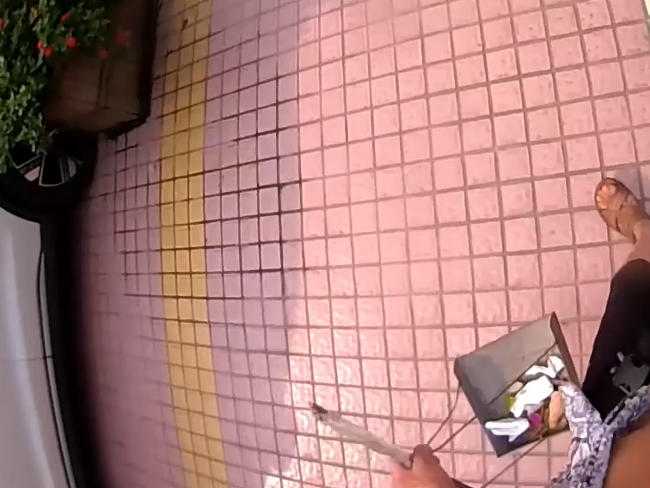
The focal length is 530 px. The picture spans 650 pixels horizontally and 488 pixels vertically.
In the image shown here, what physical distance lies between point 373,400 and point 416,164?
0.82 meters

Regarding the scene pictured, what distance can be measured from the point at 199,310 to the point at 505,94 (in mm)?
1524

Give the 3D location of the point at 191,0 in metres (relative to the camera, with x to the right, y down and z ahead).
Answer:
(-0.696, -1.161, 2.352)

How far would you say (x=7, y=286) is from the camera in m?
2.32

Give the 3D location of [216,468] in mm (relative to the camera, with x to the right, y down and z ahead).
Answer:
(-526, 1038, 2267)

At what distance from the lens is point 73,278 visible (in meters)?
2.85

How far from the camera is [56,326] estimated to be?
256.5 centimetres

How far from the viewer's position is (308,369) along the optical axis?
1949 millimetres

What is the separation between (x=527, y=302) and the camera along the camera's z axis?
1.46 metres

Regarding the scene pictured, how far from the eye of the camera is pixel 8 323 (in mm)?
2312

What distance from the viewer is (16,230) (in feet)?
7.62

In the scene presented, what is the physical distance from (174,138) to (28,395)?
5.070ft

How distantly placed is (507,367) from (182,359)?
160.7 cm

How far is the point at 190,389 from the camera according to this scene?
7.540ft

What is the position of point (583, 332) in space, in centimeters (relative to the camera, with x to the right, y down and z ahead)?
(71.7, 26.9, 135.9)

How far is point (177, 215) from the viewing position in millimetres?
2319

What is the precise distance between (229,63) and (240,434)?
5.180ft
